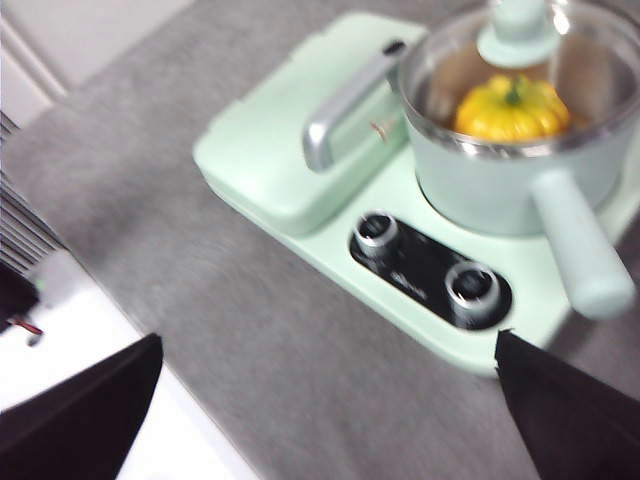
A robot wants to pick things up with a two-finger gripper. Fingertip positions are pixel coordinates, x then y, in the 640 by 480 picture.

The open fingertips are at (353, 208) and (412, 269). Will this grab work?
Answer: Yes

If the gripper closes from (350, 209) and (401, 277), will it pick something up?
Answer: Yes

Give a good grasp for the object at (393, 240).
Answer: [[355, 215], [403, 264]]

